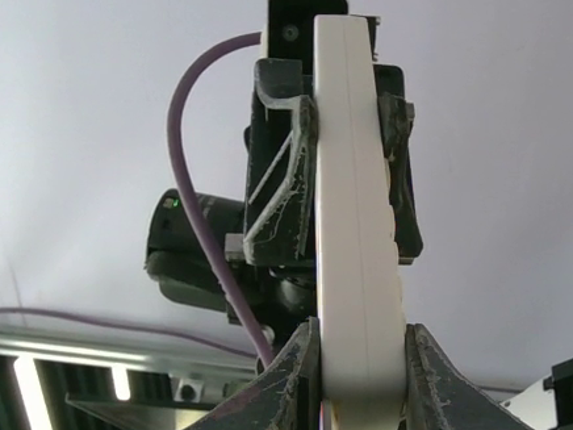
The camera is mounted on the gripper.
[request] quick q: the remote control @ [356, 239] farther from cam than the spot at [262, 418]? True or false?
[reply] true
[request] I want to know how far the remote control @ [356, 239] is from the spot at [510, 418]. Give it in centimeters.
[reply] 6.9 centimeters
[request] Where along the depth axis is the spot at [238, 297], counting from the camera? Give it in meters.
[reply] 0.302 meters
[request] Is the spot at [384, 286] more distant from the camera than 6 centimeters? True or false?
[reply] true
